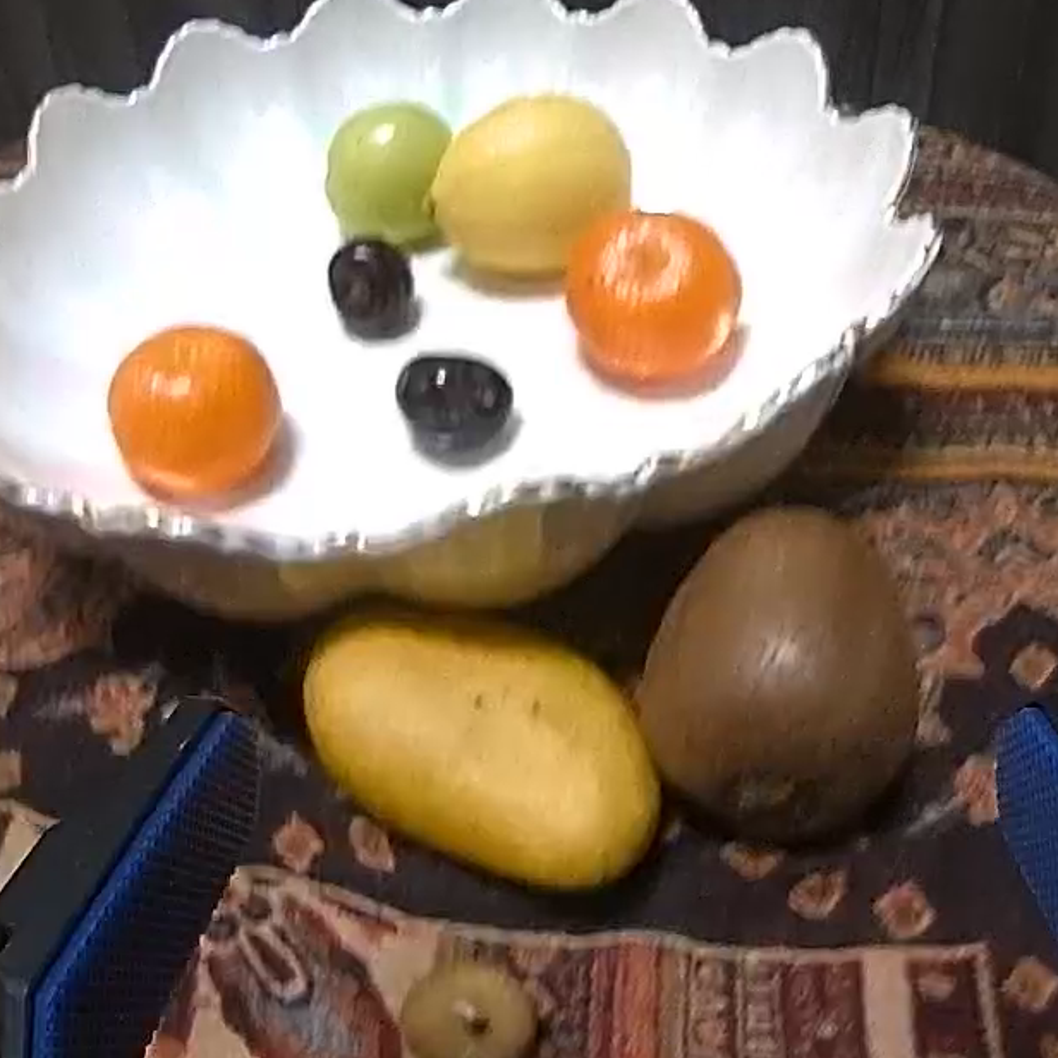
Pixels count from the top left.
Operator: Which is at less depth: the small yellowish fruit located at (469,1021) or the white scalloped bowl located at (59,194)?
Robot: small yellowish fruit
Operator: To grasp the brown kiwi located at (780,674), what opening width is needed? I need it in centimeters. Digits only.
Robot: 5.1
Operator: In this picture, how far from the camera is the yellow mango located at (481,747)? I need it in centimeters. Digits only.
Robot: 18.3
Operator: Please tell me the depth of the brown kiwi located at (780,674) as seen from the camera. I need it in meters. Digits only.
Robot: 0.174
